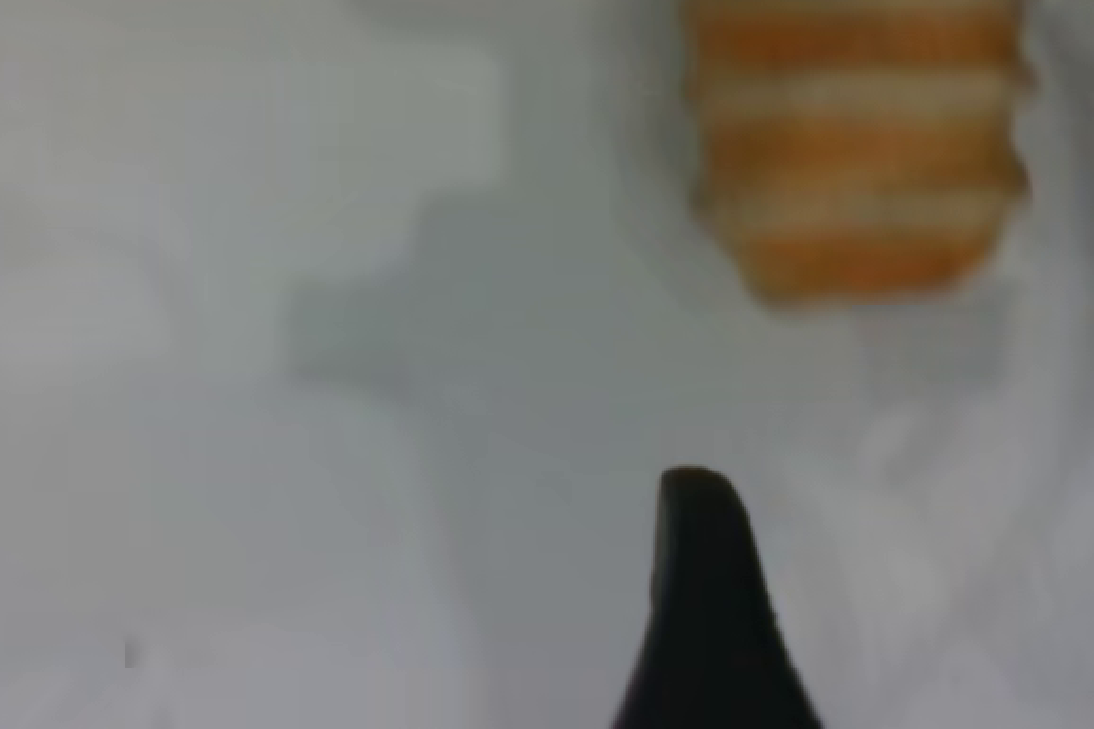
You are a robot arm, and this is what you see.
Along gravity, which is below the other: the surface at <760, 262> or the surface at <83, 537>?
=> The surface at <83, 537>
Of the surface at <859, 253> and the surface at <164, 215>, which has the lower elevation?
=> The surface at <164, 215>
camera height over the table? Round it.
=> 10 inches
